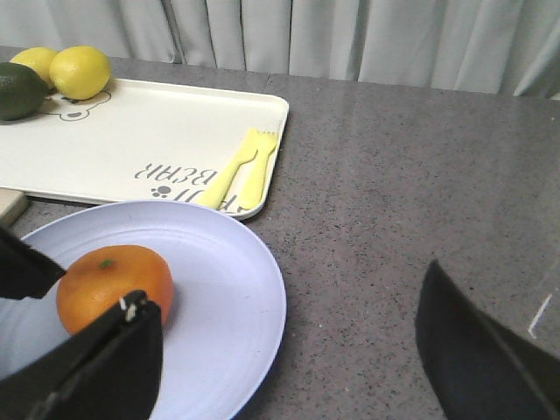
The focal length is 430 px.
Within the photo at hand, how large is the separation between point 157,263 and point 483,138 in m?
0.451

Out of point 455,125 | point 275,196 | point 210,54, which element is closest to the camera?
point 275,196

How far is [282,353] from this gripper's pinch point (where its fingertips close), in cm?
20.6

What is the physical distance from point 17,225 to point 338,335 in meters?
0.303

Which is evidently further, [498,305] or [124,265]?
[498,305]

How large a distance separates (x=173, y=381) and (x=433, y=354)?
226 mm

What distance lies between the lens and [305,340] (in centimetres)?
31.6

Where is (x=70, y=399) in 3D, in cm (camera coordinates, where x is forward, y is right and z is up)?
(7.2, -3.4, -3.3)

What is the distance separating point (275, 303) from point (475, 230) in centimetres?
22.6

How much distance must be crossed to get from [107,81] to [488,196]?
502 mm

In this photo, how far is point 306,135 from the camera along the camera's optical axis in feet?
1.793

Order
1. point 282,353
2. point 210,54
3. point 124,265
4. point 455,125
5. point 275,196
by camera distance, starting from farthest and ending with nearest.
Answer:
point 210,54 → point 455,125 → point 275,196 → point 282,353 → point 124,265

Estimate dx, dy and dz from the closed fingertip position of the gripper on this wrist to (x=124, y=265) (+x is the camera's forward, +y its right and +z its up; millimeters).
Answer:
(166, -103, -11)

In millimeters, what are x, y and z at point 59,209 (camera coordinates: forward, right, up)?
(416, -209, -9)

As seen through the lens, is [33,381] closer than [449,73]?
Yes

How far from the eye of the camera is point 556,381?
69 millimetres

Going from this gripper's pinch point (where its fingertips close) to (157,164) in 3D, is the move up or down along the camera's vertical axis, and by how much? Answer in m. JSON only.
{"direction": "up", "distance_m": 0.071}

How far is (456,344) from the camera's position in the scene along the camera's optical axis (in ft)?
0.303

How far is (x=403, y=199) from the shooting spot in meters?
0.452

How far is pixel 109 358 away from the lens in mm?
87

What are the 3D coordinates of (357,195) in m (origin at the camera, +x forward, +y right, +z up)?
(0.454, 0.085, 0.005)

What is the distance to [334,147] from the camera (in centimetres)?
52.7

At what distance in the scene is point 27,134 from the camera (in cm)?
51.3

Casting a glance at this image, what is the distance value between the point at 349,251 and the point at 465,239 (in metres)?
0.113

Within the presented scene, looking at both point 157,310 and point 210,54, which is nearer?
point 157,310

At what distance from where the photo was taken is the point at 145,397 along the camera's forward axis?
105 millimetres

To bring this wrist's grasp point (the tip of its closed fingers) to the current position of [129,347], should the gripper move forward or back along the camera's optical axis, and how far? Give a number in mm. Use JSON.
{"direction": "back", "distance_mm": 20}
